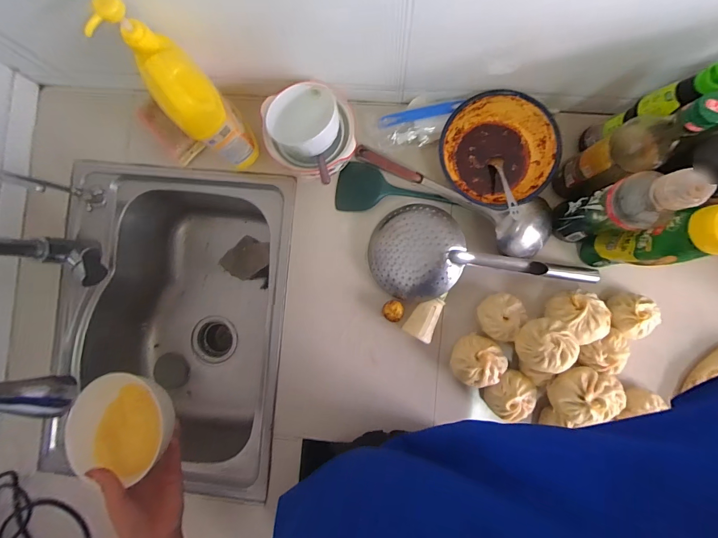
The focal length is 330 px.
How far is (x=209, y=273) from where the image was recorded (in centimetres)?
80.4

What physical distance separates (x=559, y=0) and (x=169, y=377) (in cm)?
103.7

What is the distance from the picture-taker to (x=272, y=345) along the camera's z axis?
1.983 ft

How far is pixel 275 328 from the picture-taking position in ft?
1.988

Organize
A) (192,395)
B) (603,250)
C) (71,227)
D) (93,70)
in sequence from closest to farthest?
(603,250), (93,70), (71,227), (192,395)

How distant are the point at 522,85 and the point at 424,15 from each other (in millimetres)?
202

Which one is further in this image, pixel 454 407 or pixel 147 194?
pixel 147 194

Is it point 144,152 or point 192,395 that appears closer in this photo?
point 144,152

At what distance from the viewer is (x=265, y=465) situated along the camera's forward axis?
600 mm

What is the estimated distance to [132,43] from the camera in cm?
40.5

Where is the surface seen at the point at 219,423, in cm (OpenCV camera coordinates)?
(-29.6, 32.7, 71.0)

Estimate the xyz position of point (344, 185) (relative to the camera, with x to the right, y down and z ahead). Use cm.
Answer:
(-2.5, -14.6, 58.4)

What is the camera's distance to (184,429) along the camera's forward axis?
2.132ft

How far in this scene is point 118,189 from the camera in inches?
25.25

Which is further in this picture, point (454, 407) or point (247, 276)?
point (247, 276)

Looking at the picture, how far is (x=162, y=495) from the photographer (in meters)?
0.440

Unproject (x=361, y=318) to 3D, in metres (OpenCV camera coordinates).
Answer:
(0.004, 0.087, 0.593)

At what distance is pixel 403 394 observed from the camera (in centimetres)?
58.3

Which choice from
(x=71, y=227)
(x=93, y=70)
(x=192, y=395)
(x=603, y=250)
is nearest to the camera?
(x=603, y=250)

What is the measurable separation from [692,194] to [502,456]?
0.327m

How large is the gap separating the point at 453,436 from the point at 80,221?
2.397ft

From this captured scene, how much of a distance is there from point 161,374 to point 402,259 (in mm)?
667

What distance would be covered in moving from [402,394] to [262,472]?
11.30 inches
